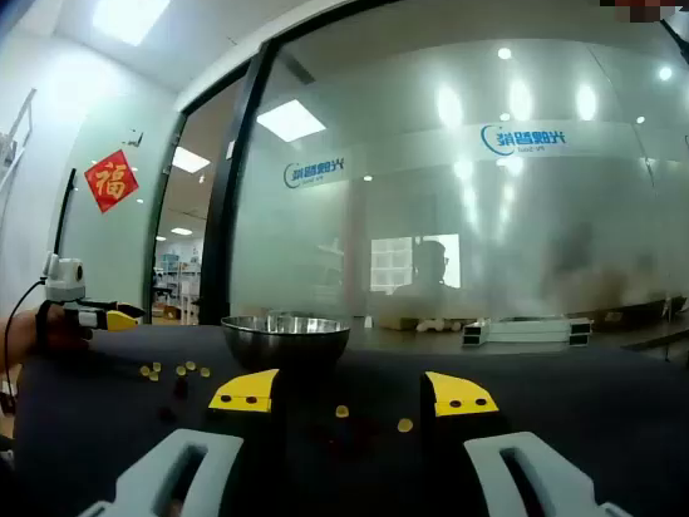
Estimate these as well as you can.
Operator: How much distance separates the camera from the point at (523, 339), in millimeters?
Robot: 527 millimeters or so.
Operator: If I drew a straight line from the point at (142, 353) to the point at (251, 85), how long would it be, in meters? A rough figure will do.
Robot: About 1.31 meters, straight-line.
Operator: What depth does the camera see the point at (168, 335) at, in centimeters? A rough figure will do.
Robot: Depth: 55 centimeters.
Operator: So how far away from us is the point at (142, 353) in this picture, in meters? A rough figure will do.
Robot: About 0.36 meters from the camera.
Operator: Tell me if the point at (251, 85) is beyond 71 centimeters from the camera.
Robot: yes
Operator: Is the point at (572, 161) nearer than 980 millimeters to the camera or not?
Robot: yes
